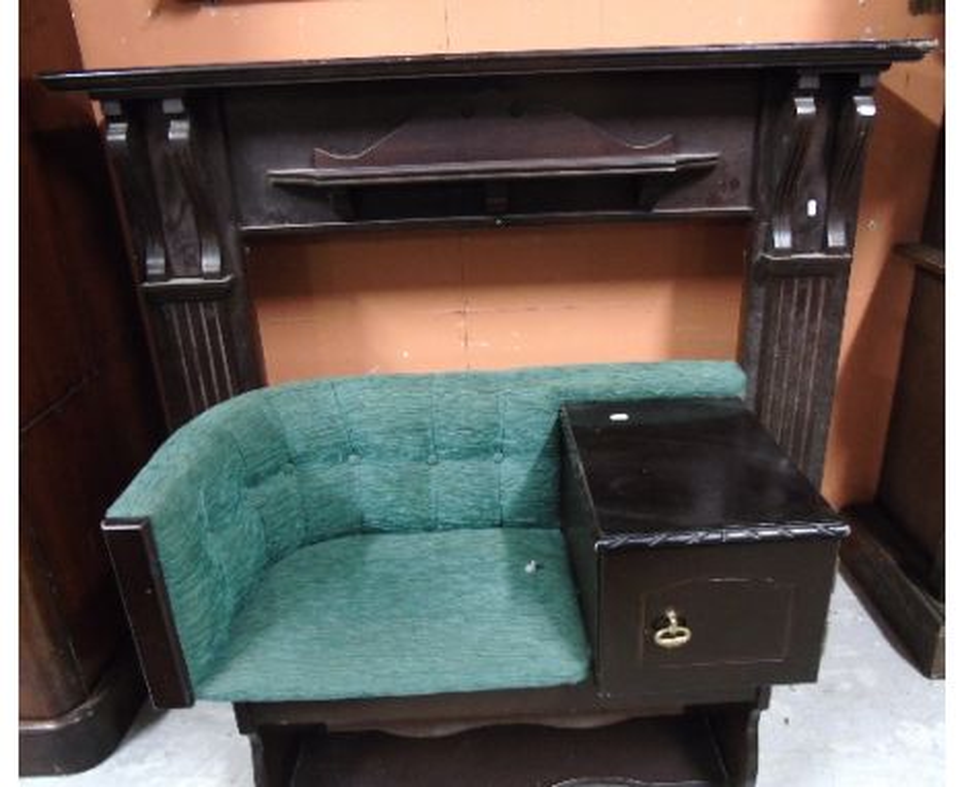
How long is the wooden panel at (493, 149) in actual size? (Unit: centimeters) 87.4
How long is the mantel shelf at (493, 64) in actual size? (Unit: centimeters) 143.6
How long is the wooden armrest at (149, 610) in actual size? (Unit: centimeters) 27.6
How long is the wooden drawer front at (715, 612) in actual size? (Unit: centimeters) 33.0
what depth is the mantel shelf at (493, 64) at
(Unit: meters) 1.745
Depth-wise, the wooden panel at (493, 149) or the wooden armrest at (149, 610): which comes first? wooden armrest
